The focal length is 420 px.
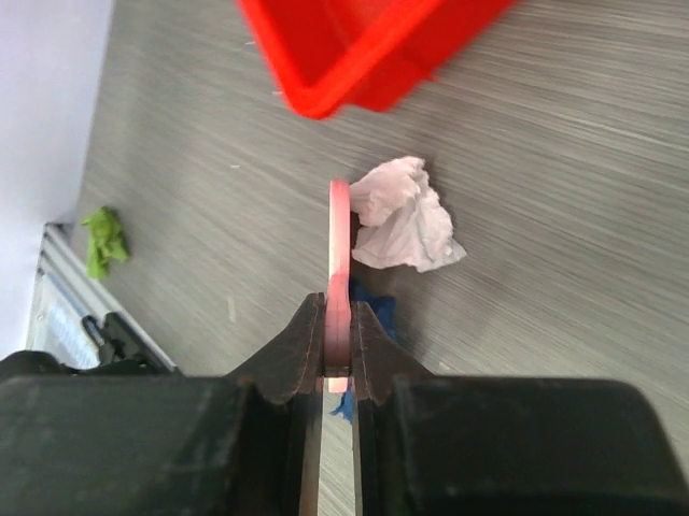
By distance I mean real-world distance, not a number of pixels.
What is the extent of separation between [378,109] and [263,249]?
15.1cm

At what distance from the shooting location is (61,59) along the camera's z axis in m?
0.52

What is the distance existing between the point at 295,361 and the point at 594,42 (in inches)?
8.73

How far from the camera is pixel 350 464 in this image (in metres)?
0.31

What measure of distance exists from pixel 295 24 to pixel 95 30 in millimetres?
422

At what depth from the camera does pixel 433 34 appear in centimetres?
21.1

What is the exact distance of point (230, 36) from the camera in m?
0.36

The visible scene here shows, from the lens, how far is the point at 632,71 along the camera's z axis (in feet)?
0.66

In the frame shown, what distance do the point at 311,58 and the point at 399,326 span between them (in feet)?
0.57

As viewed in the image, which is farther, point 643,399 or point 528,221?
point 528,221

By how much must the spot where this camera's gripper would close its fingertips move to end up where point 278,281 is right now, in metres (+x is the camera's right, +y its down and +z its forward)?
(-0.052, 0.001, 0.191)

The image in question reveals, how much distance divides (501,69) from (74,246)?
0.56m

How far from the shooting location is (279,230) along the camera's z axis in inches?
13.28

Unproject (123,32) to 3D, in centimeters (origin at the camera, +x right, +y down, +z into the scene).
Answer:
(-24.5, -24.8, 45.8)

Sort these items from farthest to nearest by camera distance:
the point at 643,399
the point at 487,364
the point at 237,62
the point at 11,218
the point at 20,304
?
the point at 20,304 → the point at 11,218 → the point at 237,62 → the point at 487,364 → the point at 643,399

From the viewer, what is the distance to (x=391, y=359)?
0.09 metres

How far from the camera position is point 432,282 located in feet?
0.87

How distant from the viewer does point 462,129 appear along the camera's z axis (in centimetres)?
24.8

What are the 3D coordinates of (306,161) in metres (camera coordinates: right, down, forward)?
(-0.030, -0.072, 0.318)

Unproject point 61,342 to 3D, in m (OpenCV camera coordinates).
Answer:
(-0.397, 0.118, 0.583)

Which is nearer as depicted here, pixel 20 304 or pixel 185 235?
pixel 185 235

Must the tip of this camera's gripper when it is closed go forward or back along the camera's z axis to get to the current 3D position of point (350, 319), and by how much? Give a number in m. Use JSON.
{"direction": "back", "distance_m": 0.026}

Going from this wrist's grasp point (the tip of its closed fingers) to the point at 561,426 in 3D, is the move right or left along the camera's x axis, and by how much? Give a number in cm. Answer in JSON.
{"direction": "right", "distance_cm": 1.9}

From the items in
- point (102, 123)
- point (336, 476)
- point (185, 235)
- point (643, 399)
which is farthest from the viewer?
point (102, 123)

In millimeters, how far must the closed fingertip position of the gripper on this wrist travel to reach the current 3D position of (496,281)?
128

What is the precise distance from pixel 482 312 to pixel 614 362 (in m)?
0.07

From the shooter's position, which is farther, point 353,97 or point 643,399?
point 353,97
